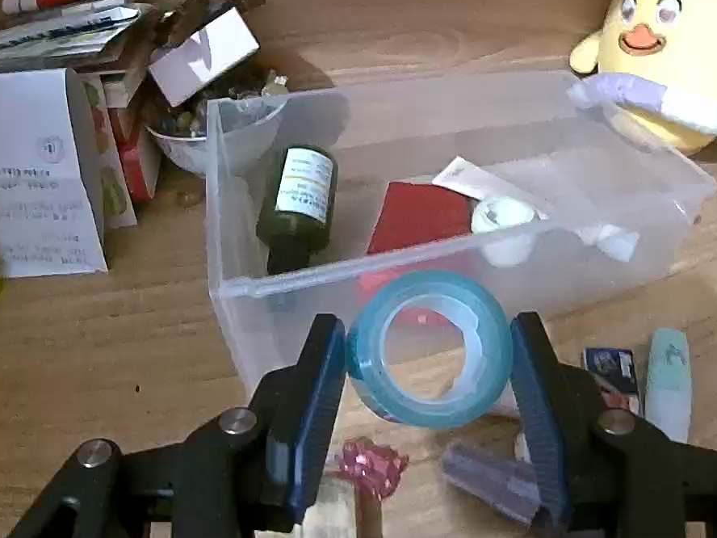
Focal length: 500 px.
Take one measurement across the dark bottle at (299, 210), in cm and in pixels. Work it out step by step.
Actual span ~ 3.8 cm
Endpoints: (263, 206), (331, 215)
Span in the image = sqrt((331 - 263)**2 + (215 - 206)**2) = 69 px
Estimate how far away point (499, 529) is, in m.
0.17
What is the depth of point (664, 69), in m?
0.35
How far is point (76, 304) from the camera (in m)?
0.24
